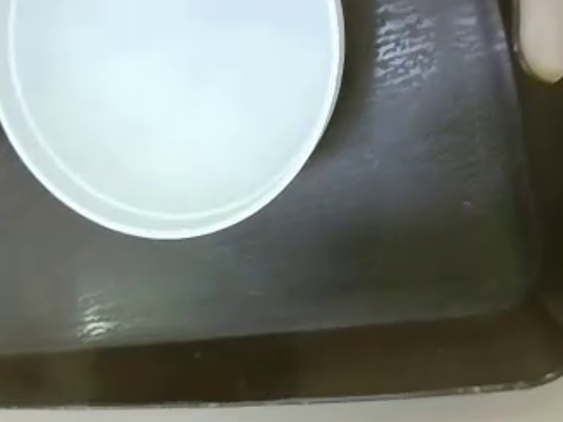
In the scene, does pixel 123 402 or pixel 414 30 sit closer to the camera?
pixel 414 30

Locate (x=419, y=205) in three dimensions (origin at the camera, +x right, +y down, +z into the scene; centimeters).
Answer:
(4.9, -0.2, 21.9)

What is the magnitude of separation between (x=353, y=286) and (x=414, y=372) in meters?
0.040

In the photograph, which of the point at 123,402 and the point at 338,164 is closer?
the point at 338,164

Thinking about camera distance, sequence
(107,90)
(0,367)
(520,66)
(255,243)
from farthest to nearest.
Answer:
1. (0,367)
2. (255,243)
3. (107,90)
4. (520,66)

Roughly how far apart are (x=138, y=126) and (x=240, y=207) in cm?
6.1

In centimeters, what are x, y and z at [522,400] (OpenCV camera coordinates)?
(10.0, 7.6, 23.7)

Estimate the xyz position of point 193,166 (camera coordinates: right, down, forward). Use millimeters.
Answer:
(-30, -16, 216)

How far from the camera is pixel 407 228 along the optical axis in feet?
0.732

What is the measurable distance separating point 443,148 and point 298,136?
5.9cm

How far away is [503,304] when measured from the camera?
221 millimetres

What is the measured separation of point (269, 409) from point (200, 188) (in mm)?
122

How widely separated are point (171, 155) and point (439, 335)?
0.119 meters

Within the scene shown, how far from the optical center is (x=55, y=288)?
28.2cm

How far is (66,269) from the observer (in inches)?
10.82

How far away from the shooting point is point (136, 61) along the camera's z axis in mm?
218

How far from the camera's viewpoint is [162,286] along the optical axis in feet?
0.864

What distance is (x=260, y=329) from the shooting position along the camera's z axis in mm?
258

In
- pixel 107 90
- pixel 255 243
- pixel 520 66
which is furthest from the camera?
pixel 255 243

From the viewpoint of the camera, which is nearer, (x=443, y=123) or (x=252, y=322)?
(x=443, y=123)

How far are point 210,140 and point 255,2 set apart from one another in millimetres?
50

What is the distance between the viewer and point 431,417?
25.2cm

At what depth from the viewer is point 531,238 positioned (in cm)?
21.0
